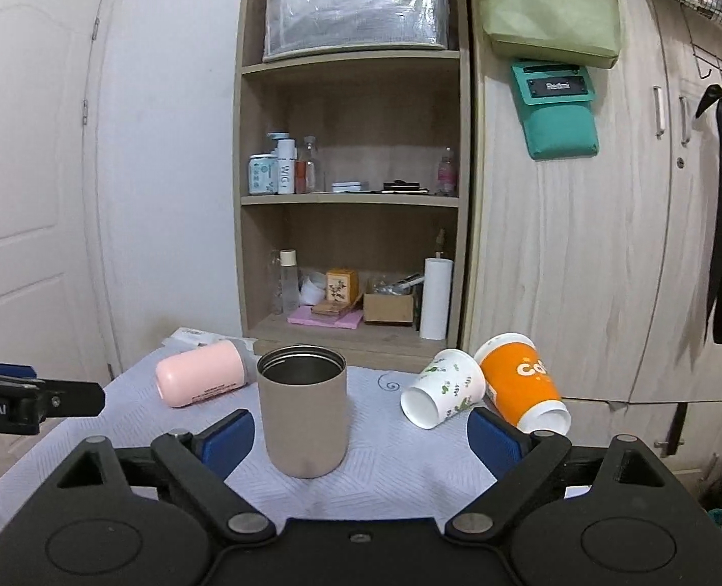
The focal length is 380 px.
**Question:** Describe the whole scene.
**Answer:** A black gripper with blue pads reaches over a table covered with a pale cloth, where an upright taupe tumbler stands among a pink container and paper cups lying on their sides. Behind the table are open wooden shelves holding bottles, boxes and a white roll. There is a white door on the left and light wood cabinets with a green pouch and bag hanging on the right.

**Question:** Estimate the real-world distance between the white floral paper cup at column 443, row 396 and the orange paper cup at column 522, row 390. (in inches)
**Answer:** ~3.4 inches

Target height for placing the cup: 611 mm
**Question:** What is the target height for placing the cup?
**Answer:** 611 mm

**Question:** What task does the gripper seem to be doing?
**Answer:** Reaching to pick up a cup

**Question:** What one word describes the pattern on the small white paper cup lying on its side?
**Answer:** Floral

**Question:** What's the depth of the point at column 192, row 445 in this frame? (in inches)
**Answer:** ~3.7 inches

